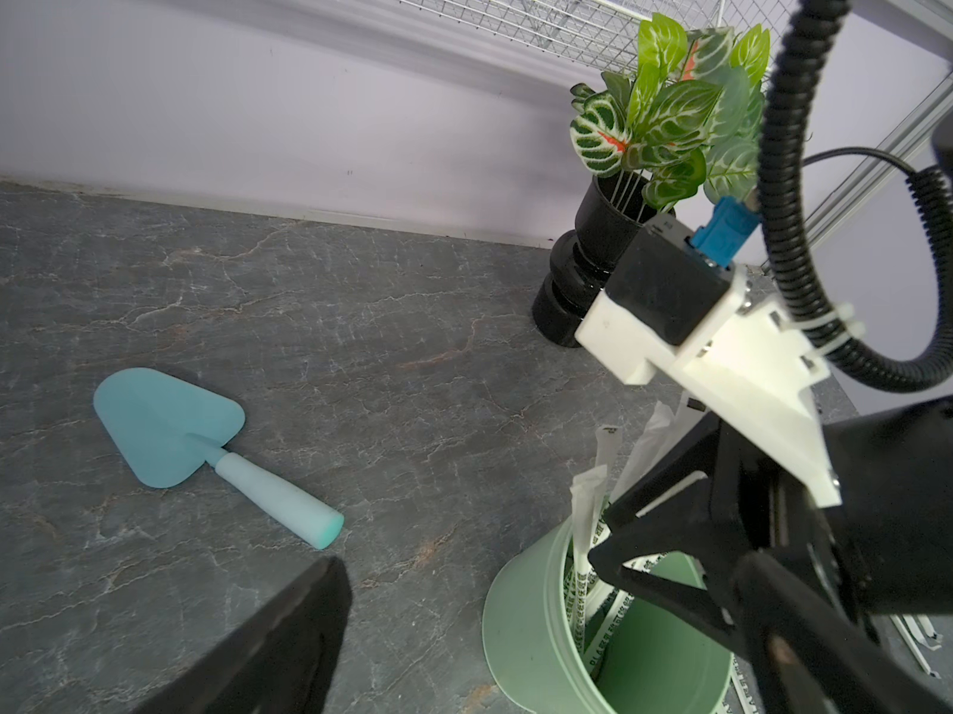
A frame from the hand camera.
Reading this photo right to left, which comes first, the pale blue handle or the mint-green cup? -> the mint-green cup
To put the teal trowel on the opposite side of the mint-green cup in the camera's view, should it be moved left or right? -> right
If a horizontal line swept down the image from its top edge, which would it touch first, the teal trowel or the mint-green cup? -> the teal trowel
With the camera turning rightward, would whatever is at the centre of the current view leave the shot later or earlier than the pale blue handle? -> later
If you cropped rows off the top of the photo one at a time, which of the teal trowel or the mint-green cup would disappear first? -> the teal trowel
